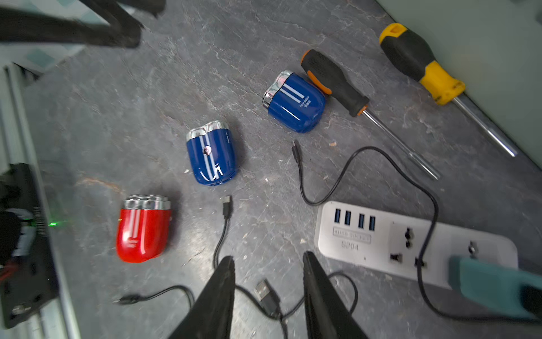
Q1. Let me know the depth of the spot at pixel 276,195. (Unit: millimeters) Answer in JSON.
A1. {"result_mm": 228}

Q2. Would you say the spot at pixel 440,110 or the spot at pixel 439,252 is farther from the camera? Answer in JSON.
A2. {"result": "spot at pixel 440,110"}

Q3. Which is closer to the camera if you compare the table at 147,88 and the USB plug at 266,288? Answer in JSON.
A3. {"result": "USB plug"}

